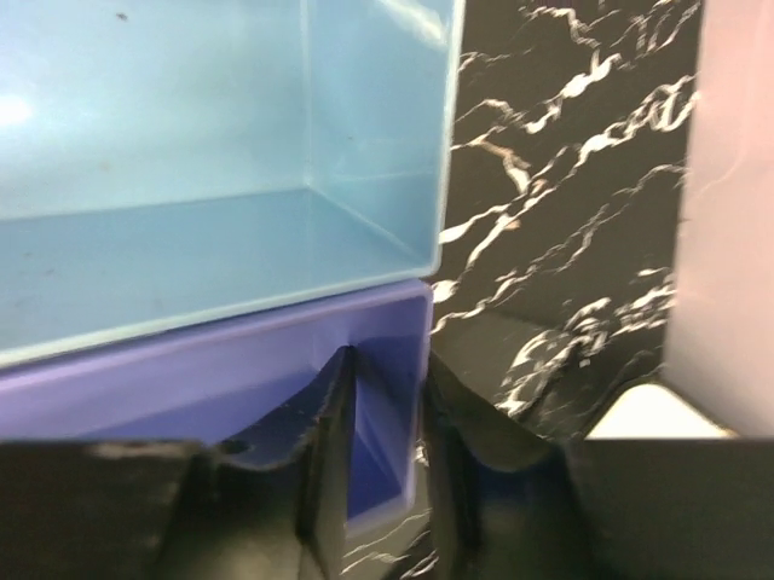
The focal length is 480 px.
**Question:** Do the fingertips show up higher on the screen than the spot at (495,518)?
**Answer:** Yes.

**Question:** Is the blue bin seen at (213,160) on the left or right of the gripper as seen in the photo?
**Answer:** Left.

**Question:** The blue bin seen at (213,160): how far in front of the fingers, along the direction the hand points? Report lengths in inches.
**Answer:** 1.6 inches.

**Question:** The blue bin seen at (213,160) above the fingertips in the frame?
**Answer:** Yes.

